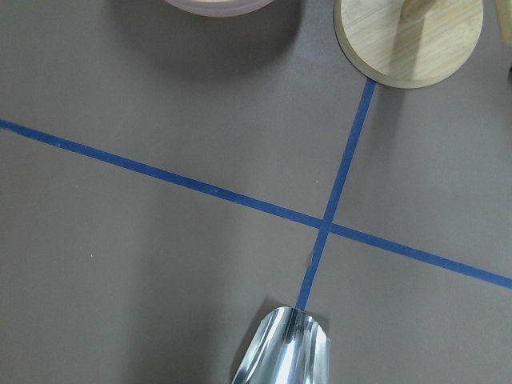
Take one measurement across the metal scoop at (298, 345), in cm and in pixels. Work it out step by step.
True span ≈ 7.9 cm
Endpoints: (250, 345), (329, 345)
Span in the image = 329 - 250 = 79 px
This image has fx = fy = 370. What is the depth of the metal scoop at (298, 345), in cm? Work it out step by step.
Depth = focal length · true span / span in the image = 370 · 7.9 / 79 = 37.0 cm
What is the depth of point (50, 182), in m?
0.38
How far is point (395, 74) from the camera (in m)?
0.37
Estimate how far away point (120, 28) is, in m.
0.39
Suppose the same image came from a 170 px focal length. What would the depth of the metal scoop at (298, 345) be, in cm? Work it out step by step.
Depth = focal length · true span / span in the image = 170 · 7.9 / 79 = 17.0 cm
